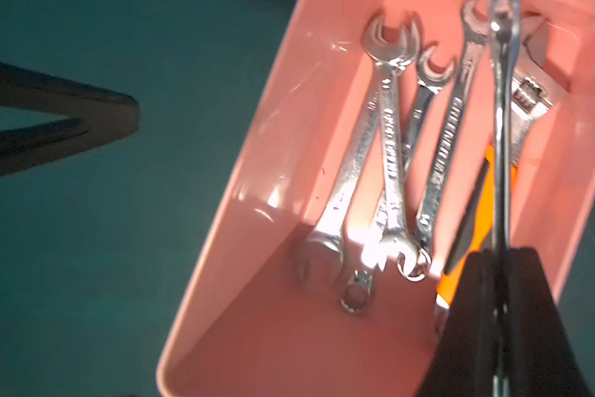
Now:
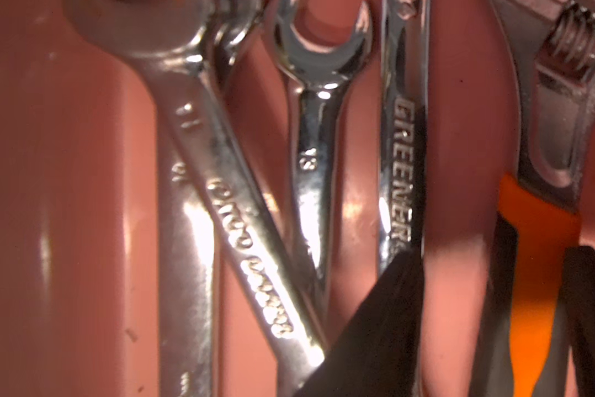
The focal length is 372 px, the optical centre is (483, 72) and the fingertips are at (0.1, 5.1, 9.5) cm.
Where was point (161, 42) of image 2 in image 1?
[387, 57]
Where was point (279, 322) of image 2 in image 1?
[389, 173]
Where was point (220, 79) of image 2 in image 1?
[398, 75]
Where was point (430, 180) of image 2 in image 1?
[460, 137]
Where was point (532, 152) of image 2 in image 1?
[501, 132]
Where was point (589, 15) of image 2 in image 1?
[534, 85]
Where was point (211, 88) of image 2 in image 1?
[395, 76]
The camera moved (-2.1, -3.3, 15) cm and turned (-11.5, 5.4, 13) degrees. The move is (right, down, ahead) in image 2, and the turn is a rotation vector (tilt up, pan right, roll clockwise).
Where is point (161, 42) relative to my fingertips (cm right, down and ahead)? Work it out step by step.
In image 1: (387, 57)
Lens distortion: small
Corrected for the turn = (387, 57) rotated by (11.5, -5.4, -13) degrees = (336, 7)
Shift in x = 336 - 161 = 175 px
Pixels from centre = 336 - 483 = -147 px
Depth = (focal length · move right - pixels from centre · move ahead) / shift = (372 · (-2.1) - (-147) · 15) / 175 = (-781.2 - (-2205)) / 175 = 1423.8 / 175 = 8.1 cm
Right of the camera = (x - centre x) · depth / focal length = (161 - 483) · 8.1 / 372 = -7.0 cm
Down from the camera = (y - centre y) · depth / focal length = (42 - 72) · 8.1 / 372 = -0.7 cm
From the fingertips = (right, down, depth) - fingertips = (-7.0, -0.7, 8.1) - (0.1, 5.1, 9.5) = (-7.1, -5.8, -1.4) cm
Would closing now pinch that exact spot? no
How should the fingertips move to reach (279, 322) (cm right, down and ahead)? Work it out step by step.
In image 1: (389, 173)
Lens distortion: small
Corrected for the turn = (389, 173) rotated by (11.5, -5.4, -13) degrees = (372, 120)
Shift in y = 120 - 322 = -202 px
Pixels from centre = 120 - 72 = 48 px
Depth = (focal length · move down - pixels from centre · move ahead) / shift = (372 · (-3.3) - 48 · 15) / (-202) = (-1227.6 - 720) / (-202) = -1947.6 / (-202) = 9.6 cm
Right of the camera ≈ -5.3 cm
Down from the camera ≈ 6.1 cm
From the fingertips = (right, down, depth) - fingertips = (-5.3, 6.1, 9.6) - (0.1, 5.1, 9.5) = (-5.4, 1.0, 0.1) cm
Would closing now pinch that exact spot? no
